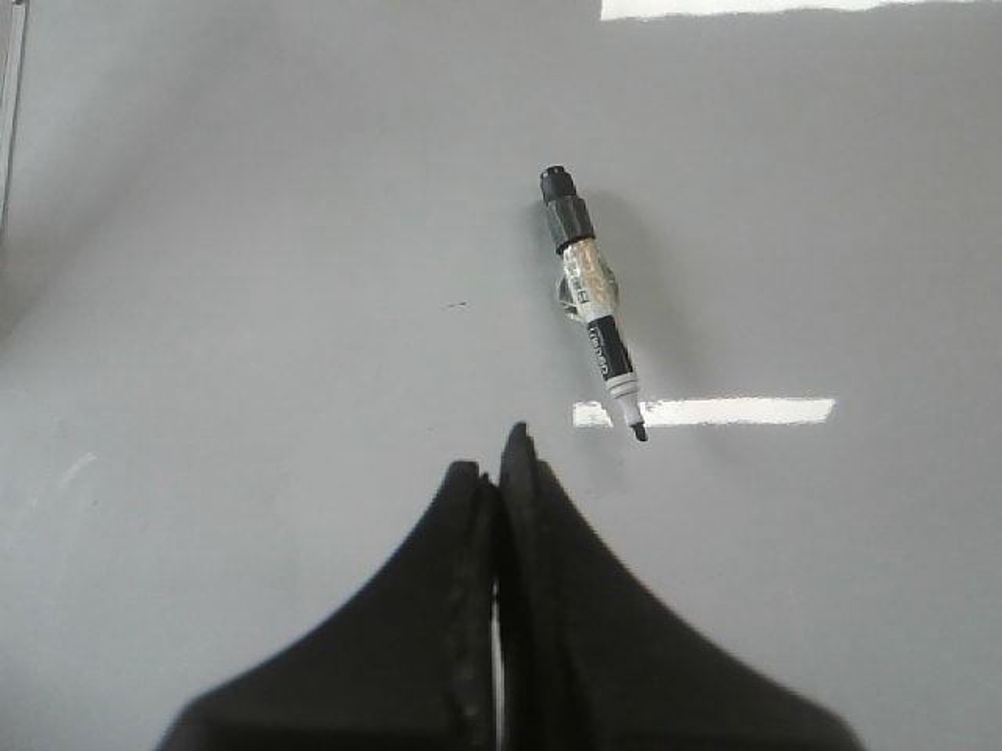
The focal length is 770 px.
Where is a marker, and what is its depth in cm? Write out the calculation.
Pixel: (589, 280)
Opposite edges: (556, 166), (631, 428)
Size in the image = √((631 − 556)² + (428 − 166)²) = 273 px
Real size ≈ 12.9 cm
Depth = focal length × real size / size in the image = 770 × 12.9 / 273 = 36.4 cm
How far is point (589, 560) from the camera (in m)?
0.090
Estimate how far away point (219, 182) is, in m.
0.397
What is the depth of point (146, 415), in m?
0.375
